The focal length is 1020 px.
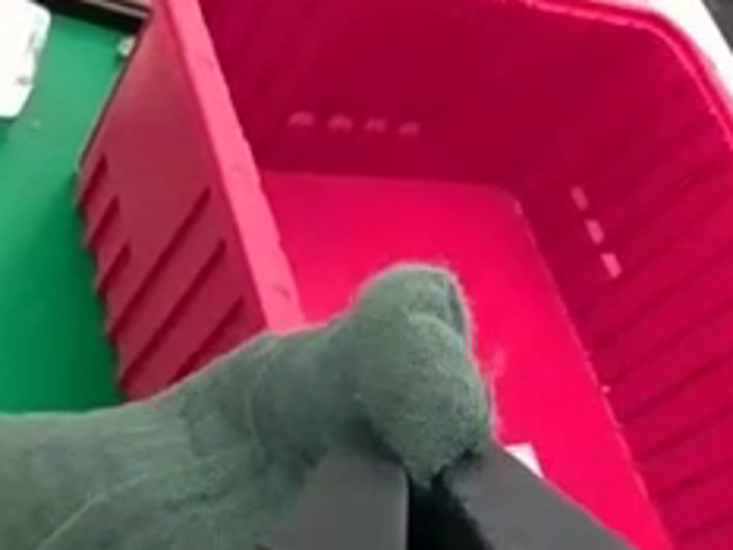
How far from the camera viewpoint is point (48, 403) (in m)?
0.573

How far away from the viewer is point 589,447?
2.535 ft

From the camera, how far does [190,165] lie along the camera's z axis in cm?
51.7

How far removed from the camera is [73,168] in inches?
26.93

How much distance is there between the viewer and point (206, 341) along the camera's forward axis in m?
0.500

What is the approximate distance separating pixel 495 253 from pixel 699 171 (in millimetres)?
173

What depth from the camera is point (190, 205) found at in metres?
0.510

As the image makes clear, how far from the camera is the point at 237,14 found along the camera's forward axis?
60.9cm

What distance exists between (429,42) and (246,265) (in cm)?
31.1

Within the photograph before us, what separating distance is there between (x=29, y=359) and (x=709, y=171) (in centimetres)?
48.2

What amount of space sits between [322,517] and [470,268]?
742 mm

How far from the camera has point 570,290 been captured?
0.843 meters

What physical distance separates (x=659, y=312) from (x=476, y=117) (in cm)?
20.1

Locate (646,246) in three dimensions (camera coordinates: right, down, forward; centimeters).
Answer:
(21.0, -2.1, 78.4)

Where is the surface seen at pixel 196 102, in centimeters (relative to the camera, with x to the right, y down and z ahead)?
(-8.2, -8.3, 48.8)

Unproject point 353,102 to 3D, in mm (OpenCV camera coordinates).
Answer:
(-10, -121, 722)

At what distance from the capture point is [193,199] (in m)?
0.515
